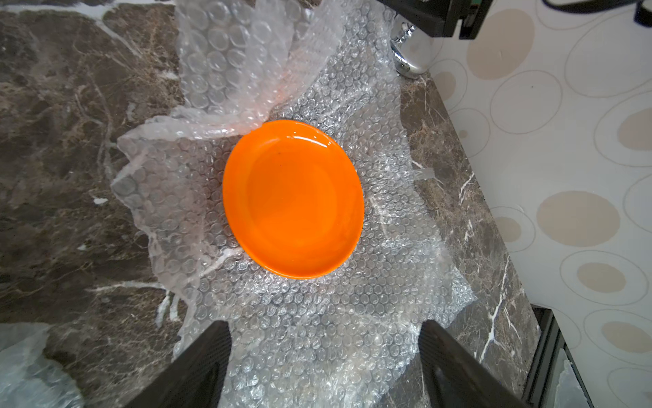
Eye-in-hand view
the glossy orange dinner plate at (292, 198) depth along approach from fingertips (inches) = 6.1
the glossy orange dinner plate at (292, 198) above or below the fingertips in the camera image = above
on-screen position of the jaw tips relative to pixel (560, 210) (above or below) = below
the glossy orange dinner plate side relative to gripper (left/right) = left
